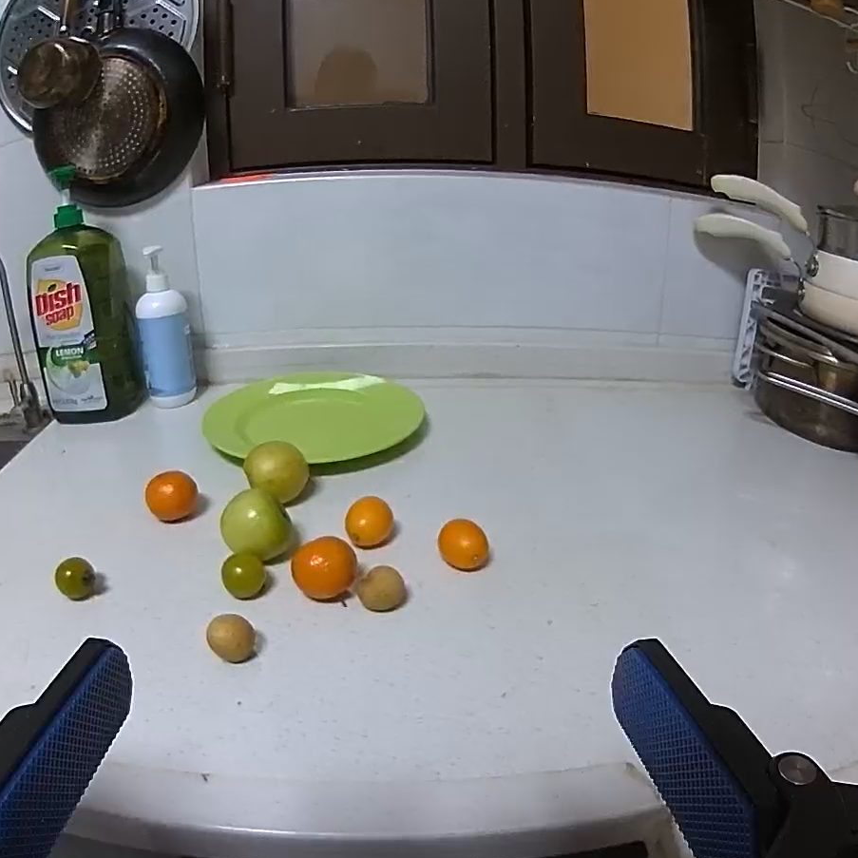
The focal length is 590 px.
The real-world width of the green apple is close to 4.6 centimeters.
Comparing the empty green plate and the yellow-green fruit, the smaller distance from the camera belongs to the yellow-green fruit.
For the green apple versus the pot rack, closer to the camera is the green apple.
